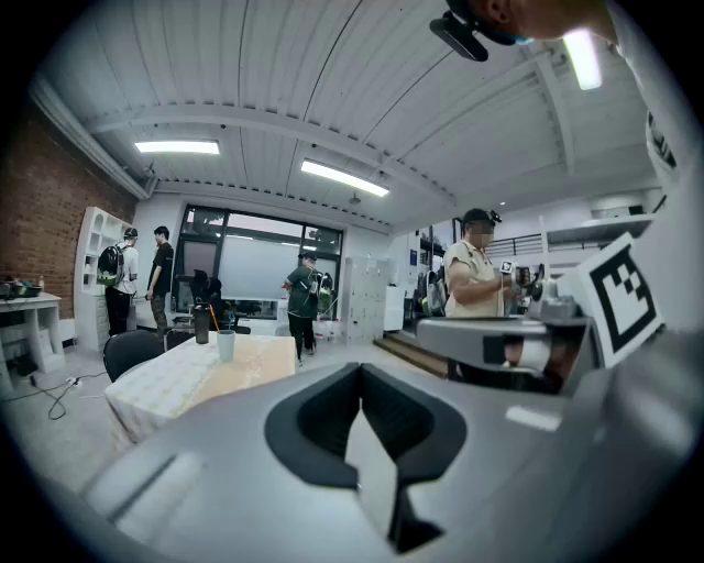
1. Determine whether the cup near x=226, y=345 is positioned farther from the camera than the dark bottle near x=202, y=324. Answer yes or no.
no
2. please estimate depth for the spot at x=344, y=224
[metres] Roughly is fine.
about 3.60 metres
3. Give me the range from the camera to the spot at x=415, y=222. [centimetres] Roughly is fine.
about 341 centimetres
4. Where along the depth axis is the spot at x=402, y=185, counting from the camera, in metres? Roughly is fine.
about 2.44 metres
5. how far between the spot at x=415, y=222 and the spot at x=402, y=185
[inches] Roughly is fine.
about 46 inches
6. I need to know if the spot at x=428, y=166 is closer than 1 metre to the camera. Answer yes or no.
no
